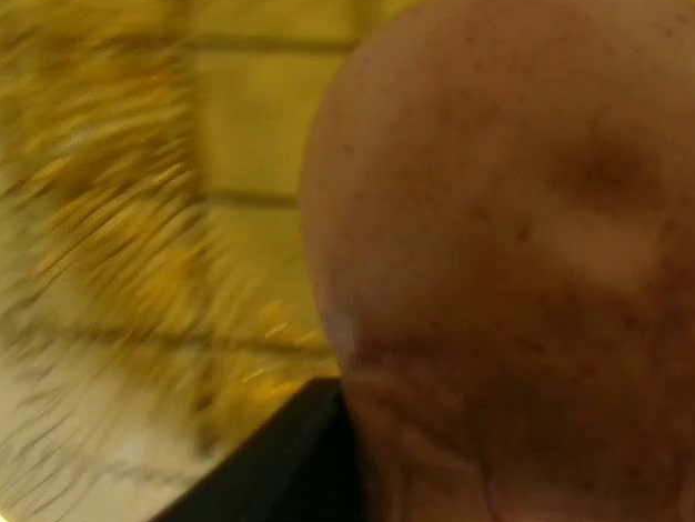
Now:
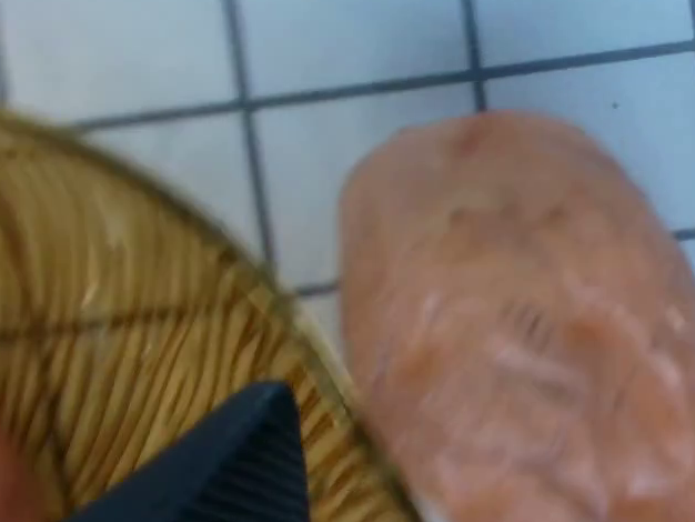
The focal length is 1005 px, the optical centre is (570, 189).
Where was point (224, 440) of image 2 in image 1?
on the gripper
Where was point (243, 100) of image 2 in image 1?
out of view
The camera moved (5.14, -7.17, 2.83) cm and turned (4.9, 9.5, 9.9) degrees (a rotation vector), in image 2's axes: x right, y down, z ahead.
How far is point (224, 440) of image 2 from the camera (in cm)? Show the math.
Match in image 1: it moves with the camera, so can't triangulate
Depth by eye ≈ 9.9 cm
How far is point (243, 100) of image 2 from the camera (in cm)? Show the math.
Match in image 1: out of view, so can't triangulate
Depth by eye ≈ 20.2 cm
